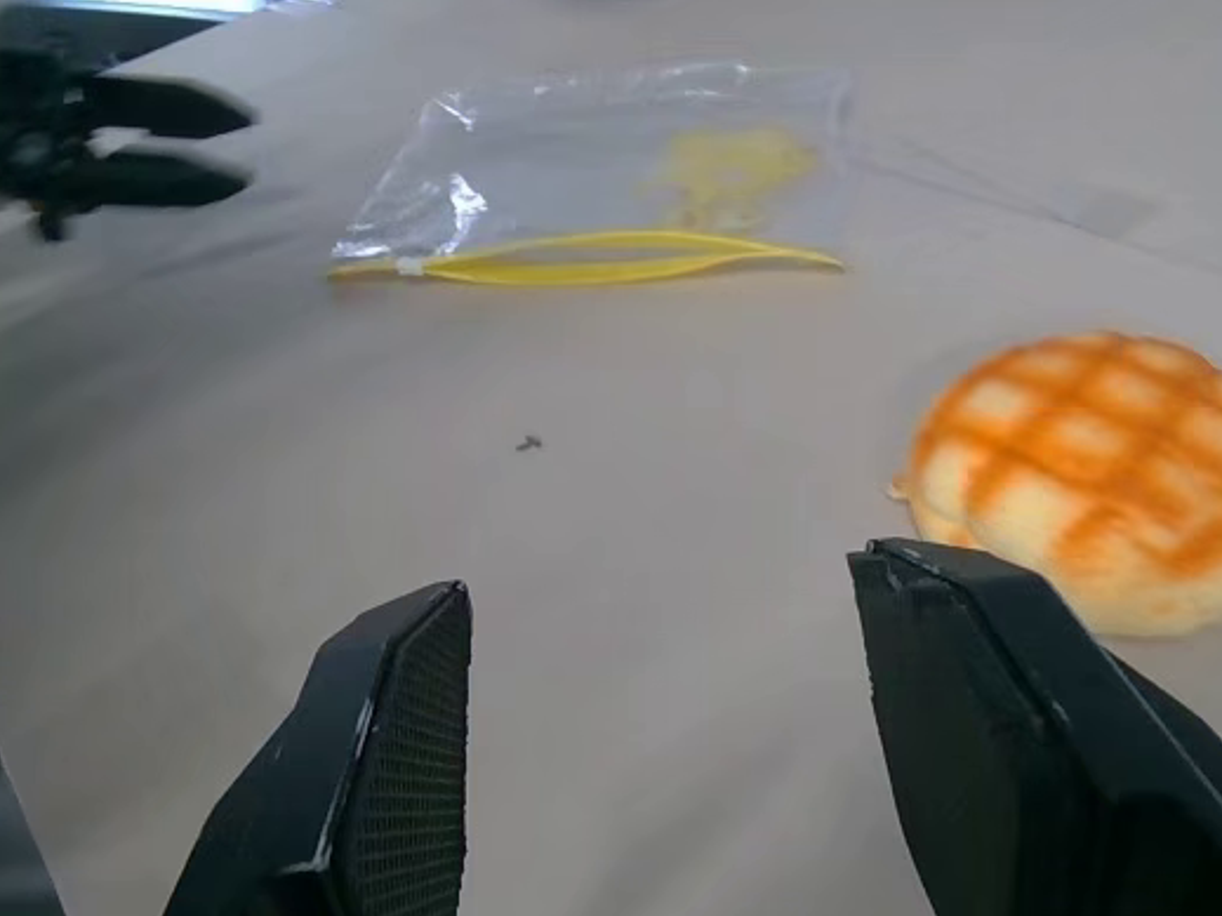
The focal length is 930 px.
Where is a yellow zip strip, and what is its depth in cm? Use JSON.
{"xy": [483, 267], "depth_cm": 40.9}
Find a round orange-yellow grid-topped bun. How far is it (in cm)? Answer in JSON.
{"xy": [1100, 460], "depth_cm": 23.2}
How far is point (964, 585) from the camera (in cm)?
7.4
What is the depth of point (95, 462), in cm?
35.9
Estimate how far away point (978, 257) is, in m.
0.357
